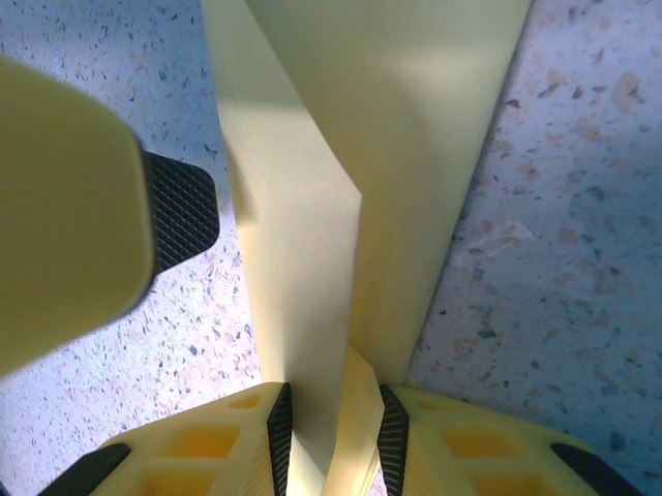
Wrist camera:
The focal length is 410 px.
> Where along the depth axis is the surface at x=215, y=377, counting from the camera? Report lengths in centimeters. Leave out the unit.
13.1
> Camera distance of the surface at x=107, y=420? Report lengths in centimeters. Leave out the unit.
18.3
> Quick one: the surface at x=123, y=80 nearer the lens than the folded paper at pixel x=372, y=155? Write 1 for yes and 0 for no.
0
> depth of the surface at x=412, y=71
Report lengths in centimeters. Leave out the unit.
7.7
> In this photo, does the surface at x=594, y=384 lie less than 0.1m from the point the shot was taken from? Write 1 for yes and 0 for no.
1
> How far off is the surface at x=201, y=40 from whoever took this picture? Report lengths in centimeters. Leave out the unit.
11.7
